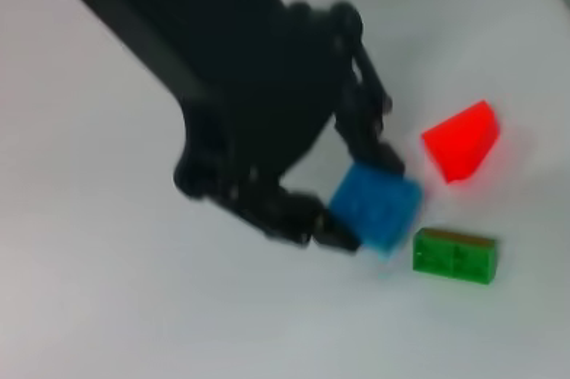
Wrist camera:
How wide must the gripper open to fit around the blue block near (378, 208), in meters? 0.033 m
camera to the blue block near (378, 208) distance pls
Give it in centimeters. 34.9 cm
